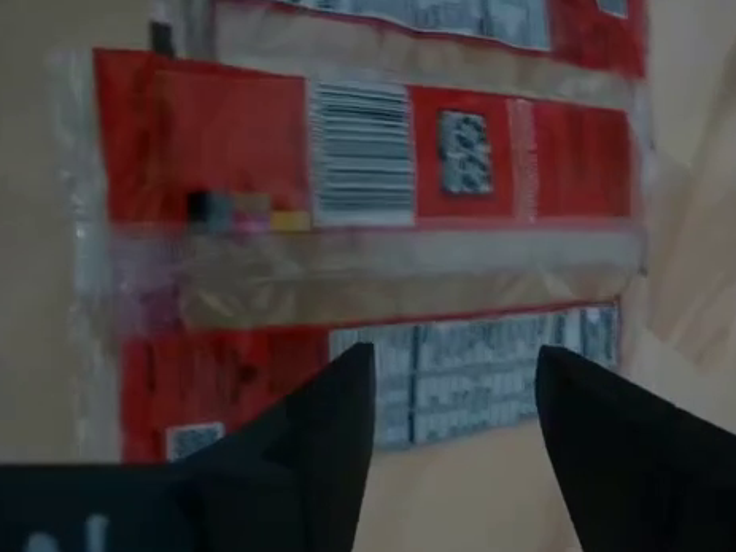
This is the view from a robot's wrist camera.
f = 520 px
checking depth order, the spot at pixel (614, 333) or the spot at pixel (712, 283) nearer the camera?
spot at pixel (614, 333)

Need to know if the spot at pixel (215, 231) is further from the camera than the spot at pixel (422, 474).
No

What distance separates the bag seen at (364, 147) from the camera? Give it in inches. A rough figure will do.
5

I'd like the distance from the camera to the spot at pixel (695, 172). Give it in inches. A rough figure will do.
9

